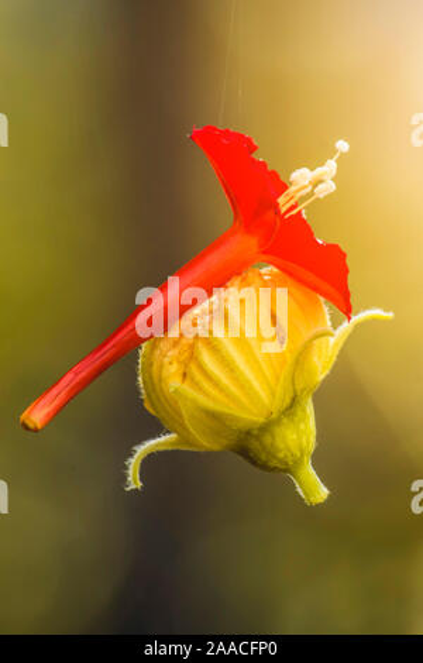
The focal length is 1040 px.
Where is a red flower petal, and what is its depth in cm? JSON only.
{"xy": [267, 215], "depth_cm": 9.6}
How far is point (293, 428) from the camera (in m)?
0.102
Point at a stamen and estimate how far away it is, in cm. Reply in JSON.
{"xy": [310, 182], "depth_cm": 9.9}
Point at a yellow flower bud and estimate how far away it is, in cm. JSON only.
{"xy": [244, 378], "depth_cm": 9.5}
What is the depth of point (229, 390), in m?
0.095
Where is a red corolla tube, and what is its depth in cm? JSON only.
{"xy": [227, 256], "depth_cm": 9.7}
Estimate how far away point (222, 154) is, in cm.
9.3
